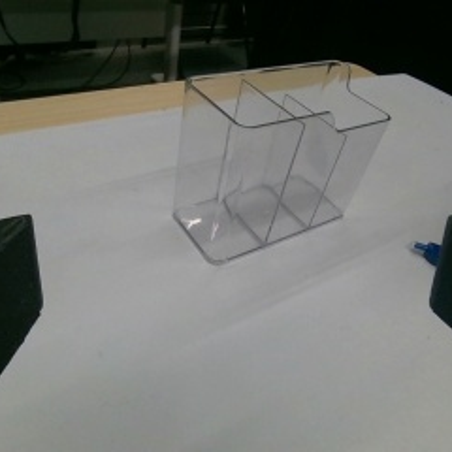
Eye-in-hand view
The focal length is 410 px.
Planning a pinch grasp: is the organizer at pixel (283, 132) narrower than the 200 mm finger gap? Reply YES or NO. YES
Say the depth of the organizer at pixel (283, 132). Around 0.213 m
